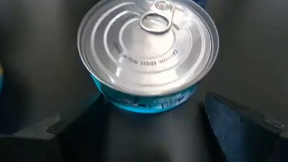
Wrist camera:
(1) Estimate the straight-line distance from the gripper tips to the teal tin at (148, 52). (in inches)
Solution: Distance is 1.4 in.
